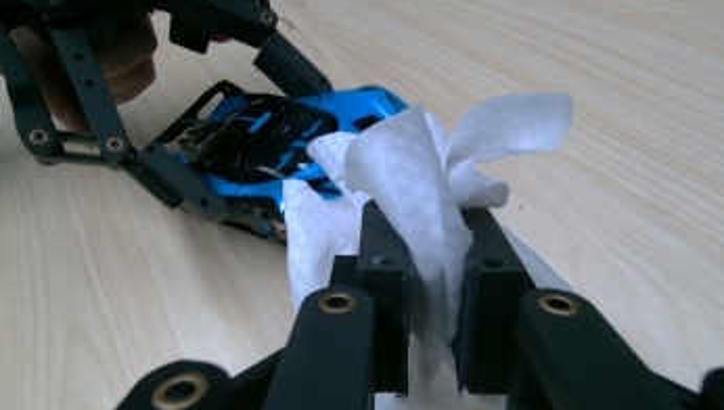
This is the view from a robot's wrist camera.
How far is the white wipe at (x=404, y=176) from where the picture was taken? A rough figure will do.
0.09 metres
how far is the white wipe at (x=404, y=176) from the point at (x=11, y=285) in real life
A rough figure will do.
0.23 metres
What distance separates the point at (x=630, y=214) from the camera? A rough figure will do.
0.18 metres
